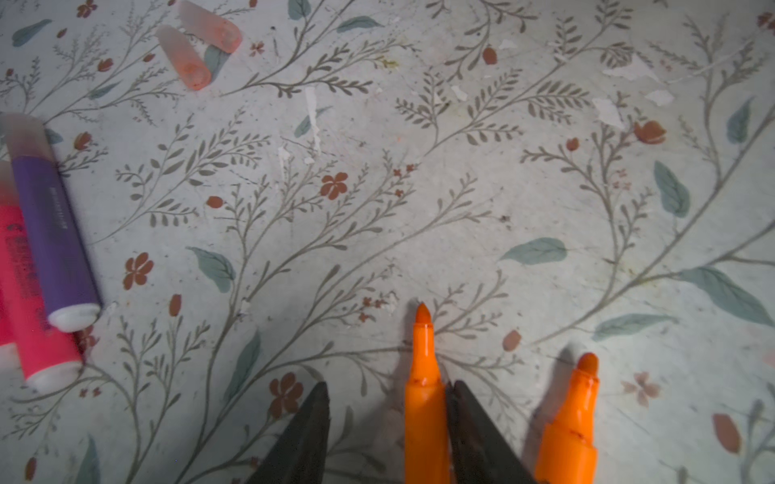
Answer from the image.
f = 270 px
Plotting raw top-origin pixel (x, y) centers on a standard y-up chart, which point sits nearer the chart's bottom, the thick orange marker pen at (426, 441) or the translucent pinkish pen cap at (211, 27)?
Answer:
the translucent pinkish pen cap
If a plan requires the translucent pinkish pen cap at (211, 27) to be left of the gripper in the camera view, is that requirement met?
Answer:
yes
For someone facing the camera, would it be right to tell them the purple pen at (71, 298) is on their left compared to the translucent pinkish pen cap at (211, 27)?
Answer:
no
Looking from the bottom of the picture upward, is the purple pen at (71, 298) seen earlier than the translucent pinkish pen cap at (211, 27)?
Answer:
yes
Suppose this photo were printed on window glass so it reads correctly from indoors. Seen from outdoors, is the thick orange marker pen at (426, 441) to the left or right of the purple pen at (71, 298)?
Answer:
left
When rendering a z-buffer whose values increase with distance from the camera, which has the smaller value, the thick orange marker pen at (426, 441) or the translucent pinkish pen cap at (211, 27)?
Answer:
the thick orange marker pen
